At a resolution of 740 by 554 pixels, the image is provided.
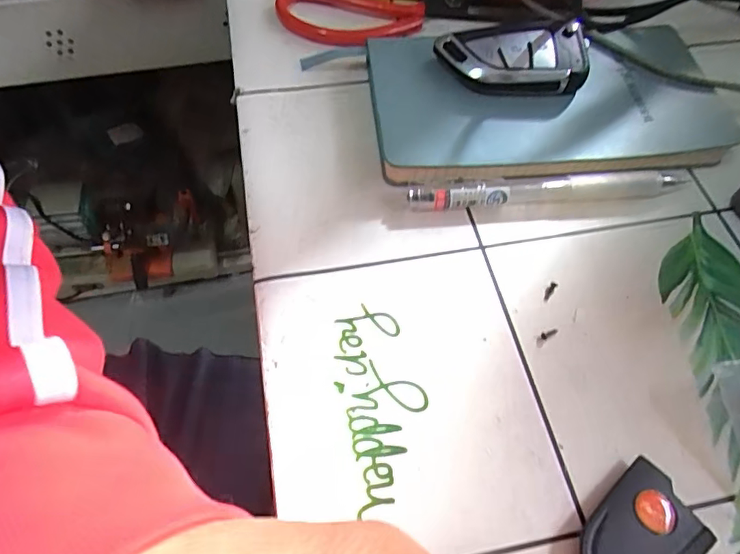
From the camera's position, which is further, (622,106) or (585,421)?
(622,106)

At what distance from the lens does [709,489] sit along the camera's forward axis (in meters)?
0.189

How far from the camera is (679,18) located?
1.047 ft

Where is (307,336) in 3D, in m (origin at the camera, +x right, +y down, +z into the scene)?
(-0.025, 0.024, 0.215)

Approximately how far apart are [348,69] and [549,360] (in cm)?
19.4

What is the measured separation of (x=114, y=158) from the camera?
0.979m

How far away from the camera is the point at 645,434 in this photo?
200mm

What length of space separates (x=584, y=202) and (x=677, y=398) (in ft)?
0.317

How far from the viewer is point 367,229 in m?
0.245

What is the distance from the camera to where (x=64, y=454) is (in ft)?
0.357

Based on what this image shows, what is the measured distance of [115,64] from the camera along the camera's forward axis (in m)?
0.630

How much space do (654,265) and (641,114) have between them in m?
0.081

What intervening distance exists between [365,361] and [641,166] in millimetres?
166

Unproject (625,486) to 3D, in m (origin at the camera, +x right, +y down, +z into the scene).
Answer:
(0.088, 0.073, 0.183)

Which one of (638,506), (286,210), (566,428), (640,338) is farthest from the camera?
(286,210)

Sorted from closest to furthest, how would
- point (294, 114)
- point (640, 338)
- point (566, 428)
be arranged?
point (566, 428), point (640, 338), point (294, 114)

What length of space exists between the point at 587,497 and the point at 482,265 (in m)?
0.101

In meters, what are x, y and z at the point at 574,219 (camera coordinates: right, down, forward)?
(0.097, -0.027, 0.250)

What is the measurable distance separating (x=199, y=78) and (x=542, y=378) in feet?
2.481

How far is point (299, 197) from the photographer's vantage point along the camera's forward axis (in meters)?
0.256

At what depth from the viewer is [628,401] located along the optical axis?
0.207 meters

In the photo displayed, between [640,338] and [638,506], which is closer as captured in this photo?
[638,506]

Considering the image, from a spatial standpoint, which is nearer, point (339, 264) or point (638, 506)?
point (638, 506)
